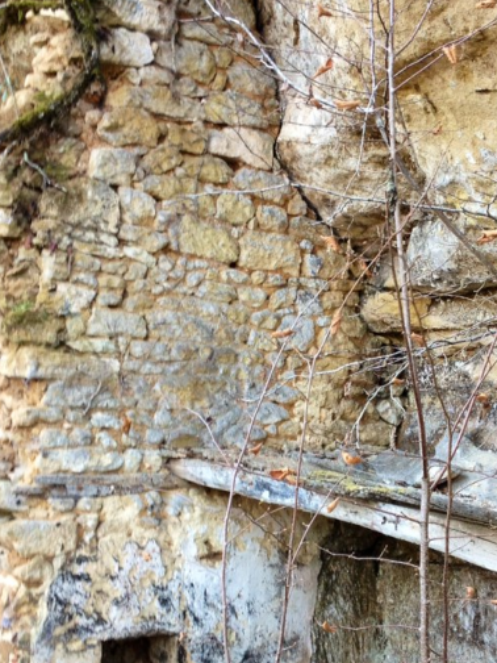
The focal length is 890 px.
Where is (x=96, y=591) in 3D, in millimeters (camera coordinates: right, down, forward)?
(-623, 1072, 3689)

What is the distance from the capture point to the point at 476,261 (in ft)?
12.6

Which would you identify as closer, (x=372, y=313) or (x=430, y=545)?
(x=430, y=545)

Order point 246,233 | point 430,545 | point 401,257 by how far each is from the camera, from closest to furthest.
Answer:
1. point 401,257
2. point 430,545
3. point 246,233

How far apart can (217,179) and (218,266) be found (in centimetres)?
40

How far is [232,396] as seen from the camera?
13.5 feet

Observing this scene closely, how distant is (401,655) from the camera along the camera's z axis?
13.8 ft

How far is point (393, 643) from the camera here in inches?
167

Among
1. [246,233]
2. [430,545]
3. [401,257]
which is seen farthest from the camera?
[246,233]

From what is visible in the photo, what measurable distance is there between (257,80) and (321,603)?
2.48m

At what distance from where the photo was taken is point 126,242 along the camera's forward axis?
156 inches

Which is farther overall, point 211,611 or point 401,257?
point 211,611

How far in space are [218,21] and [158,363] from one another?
160 cm

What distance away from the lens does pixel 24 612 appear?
11.8 ft

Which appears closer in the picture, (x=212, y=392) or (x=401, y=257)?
(x=401, y=257)

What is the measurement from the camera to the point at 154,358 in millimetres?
3950

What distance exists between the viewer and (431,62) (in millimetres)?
3458

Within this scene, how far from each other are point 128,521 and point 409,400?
59.2 inches

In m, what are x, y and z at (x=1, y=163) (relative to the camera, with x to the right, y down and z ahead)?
(-1.01, -0.69, 3.87)

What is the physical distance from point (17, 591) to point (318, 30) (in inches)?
103

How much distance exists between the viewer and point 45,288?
3816 millimetres

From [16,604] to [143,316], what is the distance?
51.0 inches

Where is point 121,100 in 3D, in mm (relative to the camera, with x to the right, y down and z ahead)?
(-537, -986, 3988)
